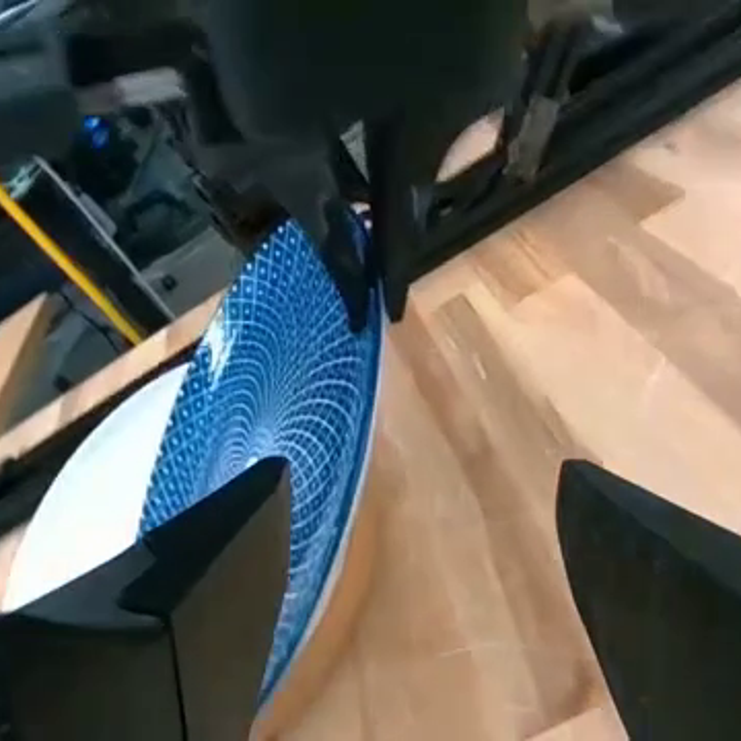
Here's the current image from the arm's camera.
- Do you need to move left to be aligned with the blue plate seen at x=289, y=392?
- Yes.
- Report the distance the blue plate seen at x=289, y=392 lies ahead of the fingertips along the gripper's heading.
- 5.9 inches.
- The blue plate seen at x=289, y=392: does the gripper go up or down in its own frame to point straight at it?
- Down.
